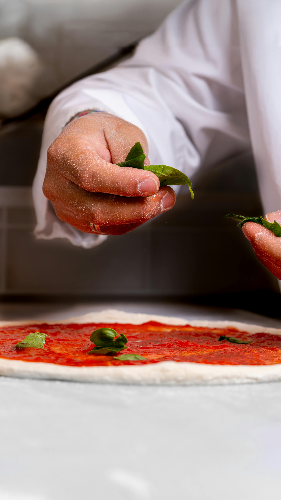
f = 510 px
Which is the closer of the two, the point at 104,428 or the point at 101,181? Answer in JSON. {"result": "point at 104,428"}
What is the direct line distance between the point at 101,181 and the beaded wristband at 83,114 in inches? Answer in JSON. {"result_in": 5.7}
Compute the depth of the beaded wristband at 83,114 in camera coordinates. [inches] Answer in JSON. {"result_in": 16.7}
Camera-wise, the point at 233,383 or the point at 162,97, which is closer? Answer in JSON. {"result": "point at 233,383"}
